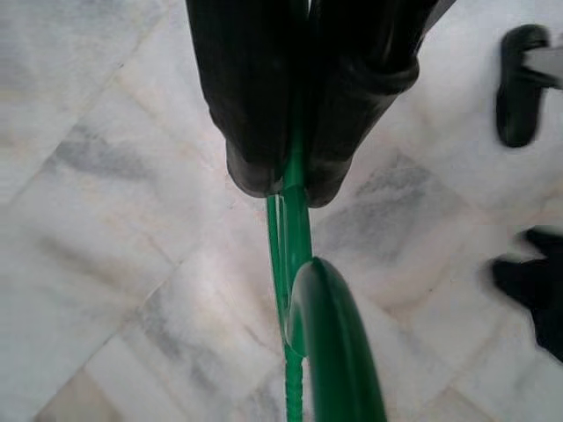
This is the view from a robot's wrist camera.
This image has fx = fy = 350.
<question>What distance separates pixel x=434, y=286 from the camera? Use a full sentence.</question>
<answer>The estimated depth of pixel x=434, y=286 from the camera is 65.4 centimeters.</answer>
<question>Tell me how far into the scene pixel x=48, y=200 sits, measured from the camera. Tell me briefly.</question>
<answer>Judging by eye, pixel x=48, y=200 is 66.3 centimeters from the camera.</answer>
<question>What's the camera's distance to pixel x=392, y=158? Tell me briefly.</question>
<answer>Pixel x=392, y=158 lies at roughly 62.8 centimeters from the camera.</answer>
<question>What's the camera's distance to pixel x=175, y=368? Tell me briefly.</question>
<answer>Pixel x=175, y=368 sits 69.6 centimeters from the camera.</answer>
<question>Estimate how far from the lens pixel x=539, y=99 is. Tell me briefly.</question>
<answer>Looking through the camera, pixel x=539, y=99 is about 58.4 centimeters away.</answer>
<question>Depth reading at pixel x=334, y=220? Tell me briefly.</question>
<answer>Judging by eye, pixel x=334, y=220 is 64.3 centimeters from the camera.</answer>
